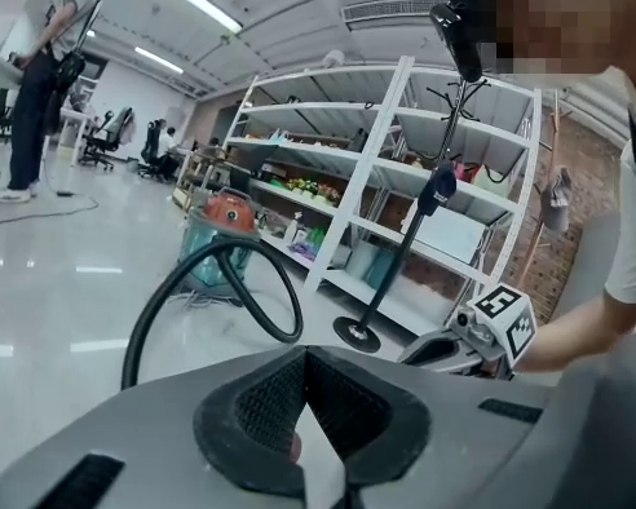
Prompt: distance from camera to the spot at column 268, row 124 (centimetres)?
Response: 238

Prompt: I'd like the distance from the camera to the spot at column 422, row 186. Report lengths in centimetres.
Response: 128

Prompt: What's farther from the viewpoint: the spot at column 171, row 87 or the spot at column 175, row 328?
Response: spot at column 171, row 87

